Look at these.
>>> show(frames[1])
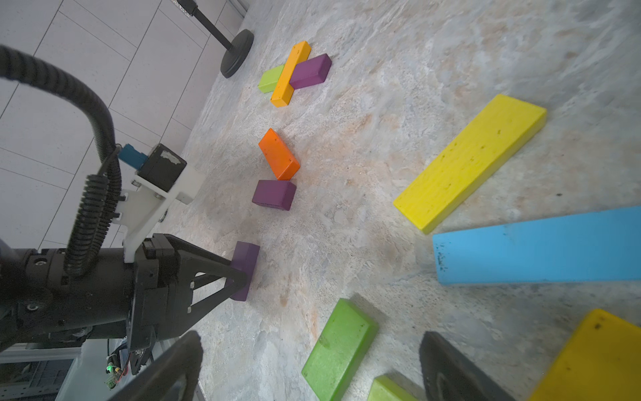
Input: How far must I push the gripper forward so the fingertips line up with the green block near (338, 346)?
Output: ~0.041 metres.
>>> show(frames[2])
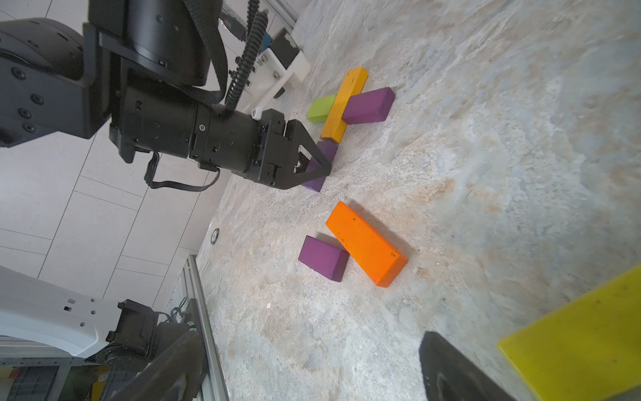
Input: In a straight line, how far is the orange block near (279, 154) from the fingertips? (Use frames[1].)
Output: ~0.225 metres.
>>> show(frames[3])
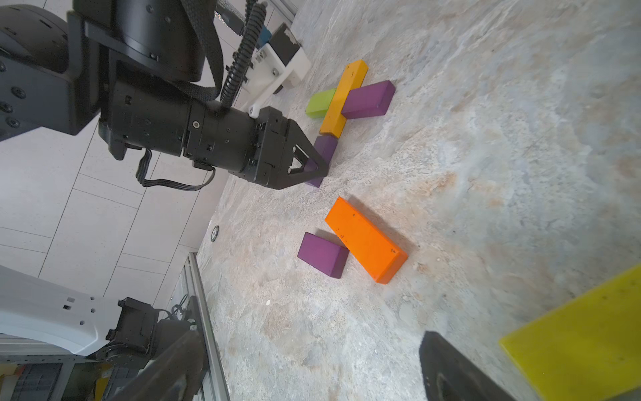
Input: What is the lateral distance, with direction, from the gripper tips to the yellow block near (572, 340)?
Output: Right by 0.111 metres.
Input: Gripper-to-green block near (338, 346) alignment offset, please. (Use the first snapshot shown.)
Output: Right by 0.019 metres and down by 0.063 metres.
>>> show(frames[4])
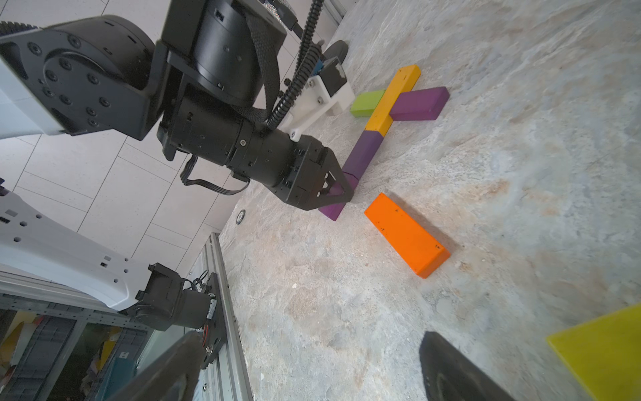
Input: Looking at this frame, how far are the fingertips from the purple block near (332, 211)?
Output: ~0.214 metres.
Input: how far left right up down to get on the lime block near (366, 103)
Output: Right by 0.082 metres and up by 0.074 metres.
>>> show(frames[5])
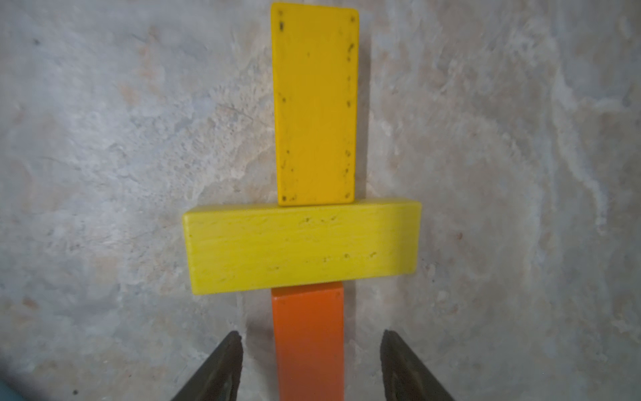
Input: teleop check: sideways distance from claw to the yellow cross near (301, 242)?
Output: Left by 0.004 metres.
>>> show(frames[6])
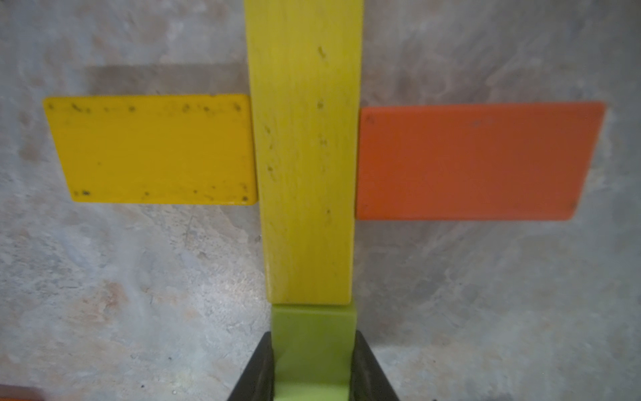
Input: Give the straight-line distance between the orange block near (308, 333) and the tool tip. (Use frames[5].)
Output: ~0.005 metres.
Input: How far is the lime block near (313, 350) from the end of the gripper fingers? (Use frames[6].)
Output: ~0.018 metres.
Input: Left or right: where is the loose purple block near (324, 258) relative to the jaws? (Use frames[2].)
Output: Right.
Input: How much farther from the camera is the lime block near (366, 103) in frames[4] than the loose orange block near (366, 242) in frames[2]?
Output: 0.144 metres.
